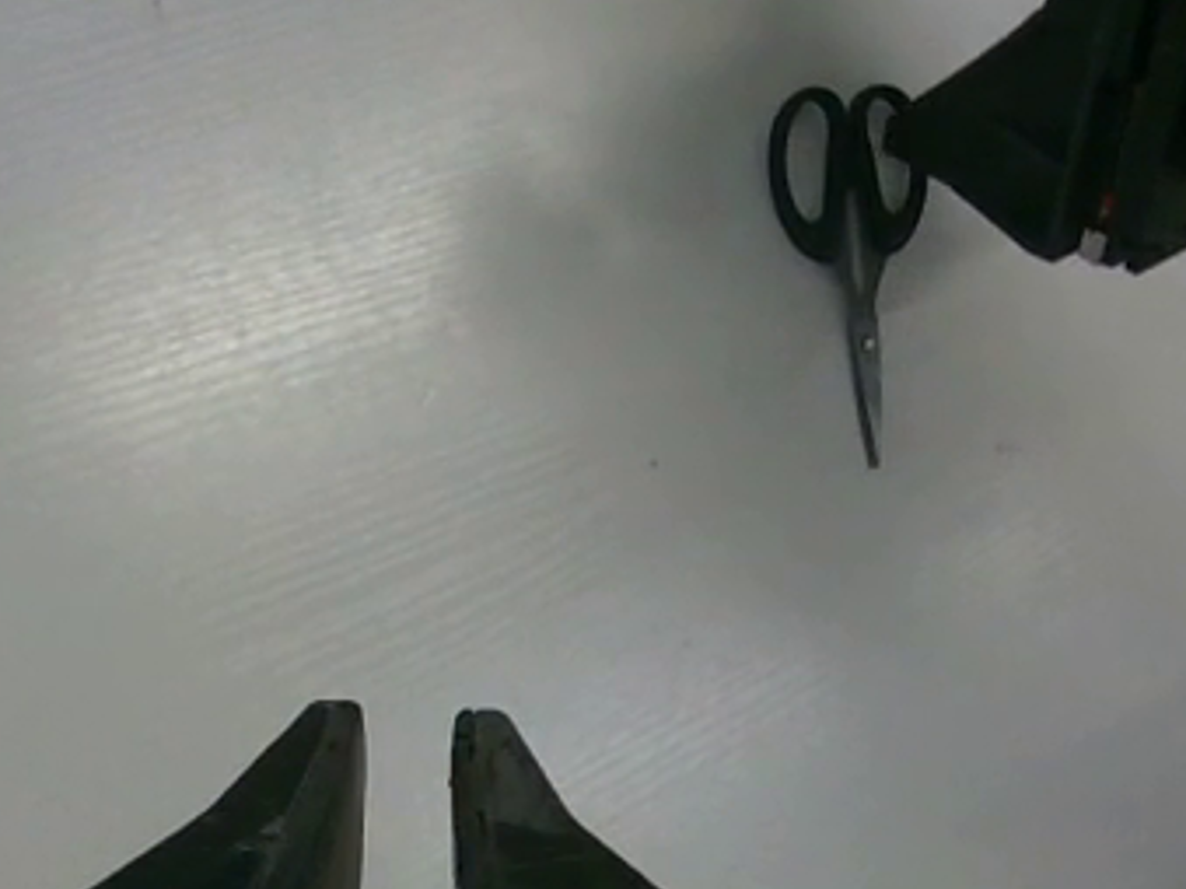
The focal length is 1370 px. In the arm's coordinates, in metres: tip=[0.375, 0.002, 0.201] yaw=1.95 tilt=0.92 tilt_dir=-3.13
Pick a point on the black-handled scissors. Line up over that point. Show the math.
Black-handled scissors: pixel (858, 285)
Going straight down, the gripper lands at: (87, 617)
Offset right in the image: about 0.233 m
Offset up in the image: about 0.093 m
Image right, in the arm's axes = (cos(yaw), sin(yaw)) = (cos(1.95), sin(1.95)) = (-0.370, 0.929)
Image up, in the arm's axes = (-sin(yaw), cos(yaw)) = (-0.929, -0.370)
Move = offset right * image right + offset up * image up = 0.233 * (-0.370, 0.929) + 0.093 * (-0.929, -0.370) = (-0.173, 0.182) m
Target = tip + move = (0.375, 0.002) + (-0.173, 0.182) = (0.202, 0.184) m
Length of the move = sqrt((-0.173)^2 + 0.182^2) = 0.251 m
Already lined up (within 0.02 m)? 0.251 >= 0.02, so no
